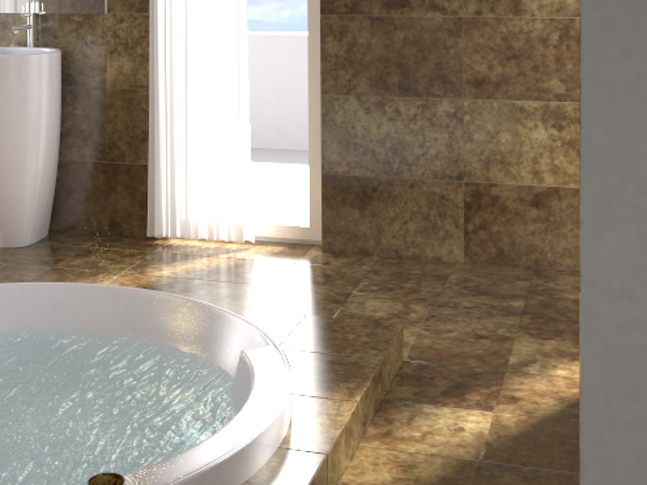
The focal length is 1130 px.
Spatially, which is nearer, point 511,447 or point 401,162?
point 511,447

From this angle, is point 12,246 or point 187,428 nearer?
point 187,428

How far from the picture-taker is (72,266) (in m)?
5.01

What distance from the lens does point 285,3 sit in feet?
65.1

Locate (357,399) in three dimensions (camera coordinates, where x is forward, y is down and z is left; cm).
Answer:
(332, 42, -9)

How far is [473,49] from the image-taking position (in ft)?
15.8

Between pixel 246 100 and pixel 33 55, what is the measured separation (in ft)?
3.23

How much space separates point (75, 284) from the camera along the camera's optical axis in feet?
13.3

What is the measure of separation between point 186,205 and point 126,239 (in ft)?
1.20

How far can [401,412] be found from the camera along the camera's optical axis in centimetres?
355

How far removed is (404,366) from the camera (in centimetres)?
390

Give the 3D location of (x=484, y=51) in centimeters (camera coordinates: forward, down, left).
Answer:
(481, -81, -69)

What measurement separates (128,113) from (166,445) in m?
2.49

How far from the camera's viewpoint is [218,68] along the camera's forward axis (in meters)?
5.11

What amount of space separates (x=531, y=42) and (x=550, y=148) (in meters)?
0.45

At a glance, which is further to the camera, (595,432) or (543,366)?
(543,366)

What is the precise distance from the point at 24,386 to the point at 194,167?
1915 mm

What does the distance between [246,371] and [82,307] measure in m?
0.91

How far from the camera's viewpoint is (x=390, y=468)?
3202mm

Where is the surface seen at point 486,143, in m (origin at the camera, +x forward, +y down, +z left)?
(4.91, -0.43, -0.70)

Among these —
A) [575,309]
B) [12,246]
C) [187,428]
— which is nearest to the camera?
[187,428]

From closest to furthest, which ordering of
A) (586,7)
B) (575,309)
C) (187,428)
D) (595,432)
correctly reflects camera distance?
(586,7), (595,432), (187,428), (575,309)

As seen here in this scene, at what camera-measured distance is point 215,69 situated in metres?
5.10
